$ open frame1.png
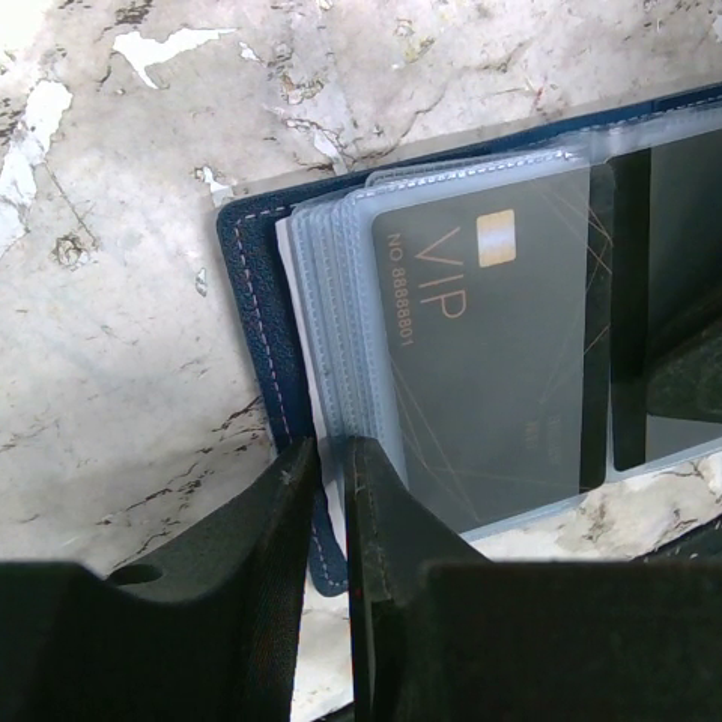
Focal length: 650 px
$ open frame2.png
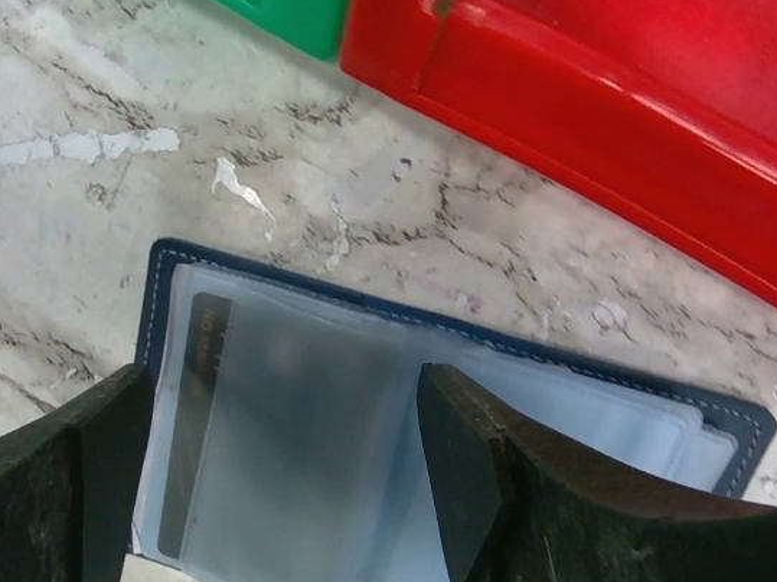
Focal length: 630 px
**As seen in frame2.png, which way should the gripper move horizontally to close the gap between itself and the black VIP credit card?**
Left

